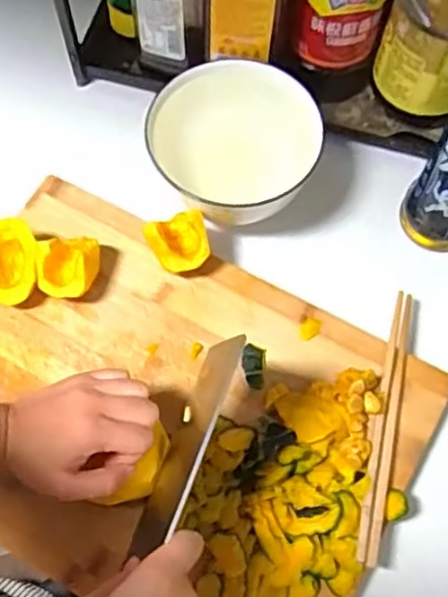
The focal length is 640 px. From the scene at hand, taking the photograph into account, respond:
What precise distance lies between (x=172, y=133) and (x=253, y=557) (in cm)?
42.1

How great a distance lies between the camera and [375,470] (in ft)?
1.633

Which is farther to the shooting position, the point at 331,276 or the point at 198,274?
the point at 331,276

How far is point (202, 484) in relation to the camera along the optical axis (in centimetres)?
48.9

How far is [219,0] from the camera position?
22.54 inches

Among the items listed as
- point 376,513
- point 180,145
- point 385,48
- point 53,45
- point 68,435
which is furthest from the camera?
point 53,45

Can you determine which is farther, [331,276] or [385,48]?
[331,276]

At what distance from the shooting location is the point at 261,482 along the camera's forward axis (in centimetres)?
48.6

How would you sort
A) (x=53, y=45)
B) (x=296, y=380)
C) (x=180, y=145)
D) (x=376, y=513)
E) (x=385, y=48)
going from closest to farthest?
(x=376, y=513), (x=296, y=380), (x=385, y=48), (x=180, y=145), (x=53, y=45)

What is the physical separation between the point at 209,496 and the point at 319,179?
1.034ft

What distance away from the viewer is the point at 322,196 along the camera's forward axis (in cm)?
63.0

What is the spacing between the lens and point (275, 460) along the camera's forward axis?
19.38 inches

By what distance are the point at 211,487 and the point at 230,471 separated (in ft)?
0.065

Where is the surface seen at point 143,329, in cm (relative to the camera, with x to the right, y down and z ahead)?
(-7.0, 2.8, 55.8)

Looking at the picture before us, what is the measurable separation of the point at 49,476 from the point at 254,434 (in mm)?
177

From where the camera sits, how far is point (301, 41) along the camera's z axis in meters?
0.629

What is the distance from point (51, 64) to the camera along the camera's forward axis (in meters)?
0.874

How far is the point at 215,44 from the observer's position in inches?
23.92

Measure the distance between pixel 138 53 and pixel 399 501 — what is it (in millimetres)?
499

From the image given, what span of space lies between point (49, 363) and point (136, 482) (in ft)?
0.481

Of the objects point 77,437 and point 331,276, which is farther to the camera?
point 331,276

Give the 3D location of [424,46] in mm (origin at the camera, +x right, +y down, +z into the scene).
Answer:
(165, -205, 576)

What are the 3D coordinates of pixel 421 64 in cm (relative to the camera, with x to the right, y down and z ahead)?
(16.7, -19.5, 59.0)
